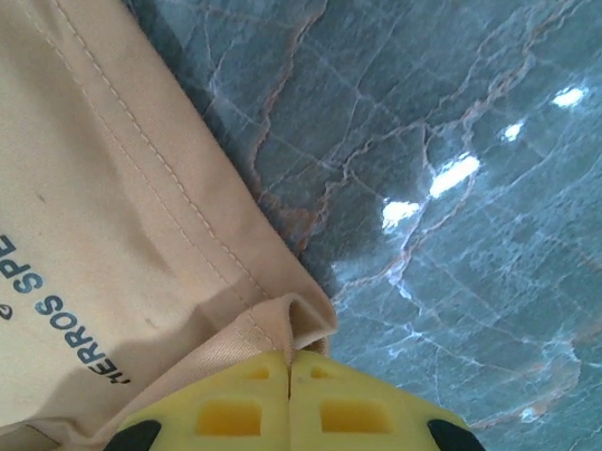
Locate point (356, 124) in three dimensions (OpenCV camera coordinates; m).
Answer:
(0.012, -0.021, 0.092)

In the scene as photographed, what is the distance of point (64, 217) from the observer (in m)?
0.101

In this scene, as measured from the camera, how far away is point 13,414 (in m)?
0.134

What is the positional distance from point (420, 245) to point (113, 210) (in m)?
0.073

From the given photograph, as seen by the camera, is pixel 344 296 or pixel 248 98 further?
pixel 344 296

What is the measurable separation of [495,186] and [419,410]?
5.3 centimetres

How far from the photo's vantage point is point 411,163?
95 mm

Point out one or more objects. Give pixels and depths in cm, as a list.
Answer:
- shirt (75, 145): 9.3 cm

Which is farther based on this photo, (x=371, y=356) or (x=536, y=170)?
(x=371, y=356)

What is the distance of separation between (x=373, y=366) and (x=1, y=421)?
0.383 feet

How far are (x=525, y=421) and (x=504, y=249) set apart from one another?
2.50 inches

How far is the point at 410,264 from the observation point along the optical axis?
10.8cm

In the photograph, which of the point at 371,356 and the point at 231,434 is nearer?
the point at 231,434

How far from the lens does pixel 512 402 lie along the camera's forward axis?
0.130 m

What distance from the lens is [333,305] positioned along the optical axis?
0.116m

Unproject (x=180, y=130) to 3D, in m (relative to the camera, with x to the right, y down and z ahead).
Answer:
(-0.026, -0.020, 0.092)

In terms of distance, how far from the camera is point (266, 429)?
63 millimetres

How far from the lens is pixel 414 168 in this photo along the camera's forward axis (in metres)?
0.095
